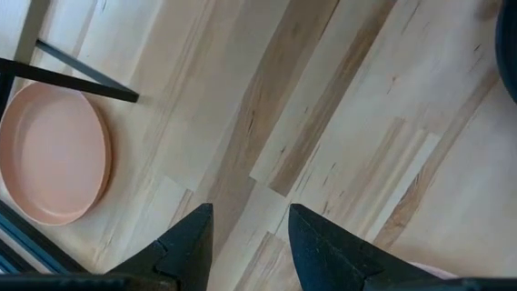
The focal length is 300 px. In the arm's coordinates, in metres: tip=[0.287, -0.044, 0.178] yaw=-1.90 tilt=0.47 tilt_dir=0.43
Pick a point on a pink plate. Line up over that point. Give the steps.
Pink plate: at (54, 135)
Spot straight below the gripper: (303, 183)
Gap right in the picture ≈ -0.323 m
Gap up in the picture ≈ 0.055 m
Picture right, in the arm's axes = (cos(yaw), sin(yaw)) = (cos(-1.90), sin(-1.90)) = (-0.323, -0.946)
Picture up, in the arm's axes = (-sin(yaw), cos(yaw)) = (0.946, -0.323)
Move = gap right · picture right + gap up · picture up = -0.323 · (-0.323, -0.946) + 0.055 · (0.946, -0.323) = (0.156, 0.288) m
Goal = tip + move = (0.287, -0.044) + (0.156, 0.288) = (0.443, 0.244) m
Length of the move = √(0.156² + 0.288²) = 0.328 m
Lined up already (within 0.02 m)? 0.328 ≥ 0.02, so no
